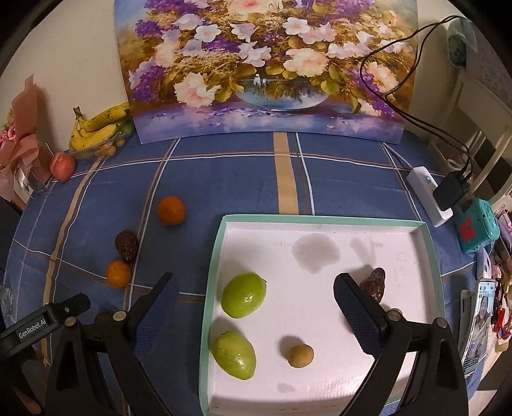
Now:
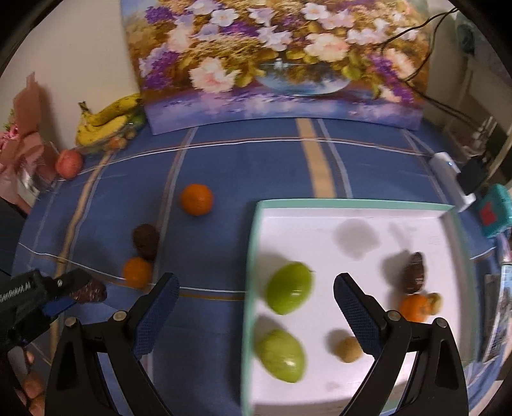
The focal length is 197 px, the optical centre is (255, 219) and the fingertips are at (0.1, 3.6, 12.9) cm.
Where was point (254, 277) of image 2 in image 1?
[215, 284]
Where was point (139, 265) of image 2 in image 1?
[120, 267]
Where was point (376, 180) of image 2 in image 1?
[344, 196]
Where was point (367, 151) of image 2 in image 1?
[340, 166]
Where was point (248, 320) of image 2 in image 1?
[208, 321]
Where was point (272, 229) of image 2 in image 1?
[235, 241]
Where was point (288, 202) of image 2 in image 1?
[250, 217]
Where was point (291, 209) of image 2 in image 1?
[254, 223]
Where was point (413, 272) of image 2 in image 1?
[370, 288]
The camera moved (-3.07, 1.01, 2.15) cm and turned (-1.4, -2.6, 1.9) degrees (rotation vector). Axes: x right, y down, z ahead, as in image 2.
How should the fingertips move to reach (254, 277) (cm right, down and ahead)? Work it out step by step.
Match in image 1: (215, 284)
Lens distortion: too large to triangulate
Depth: about 17.0 cm
Right of the camera: about 0.0 cm
Down from the camera: about 5.2 cm
Offset = (right, down, depth) - fingertips = (0.0, 5.2, 17.0) - (0.1, 3.6, 12.9) = (-0.1, 1.6, 4.1) cm
If I closed now, would that point be between the fingertips? no
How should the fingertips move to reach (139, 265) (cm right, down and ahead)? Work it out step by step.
Match in image 1: (120, 267)
Lens distortion: too large to triangulate
Depth: about 18.5 cm
Right of the camera: about -12.7 cm
Down from the camera: about 5.0 cm
Offset = (right, down, depth) - fingertips = (-12.7, 5.0, 18.5) - (0.1, 3.6, 12.9) = (-12.8, 1.4, 5.6) cm
If I closed now, would that point be between the fingertips? no
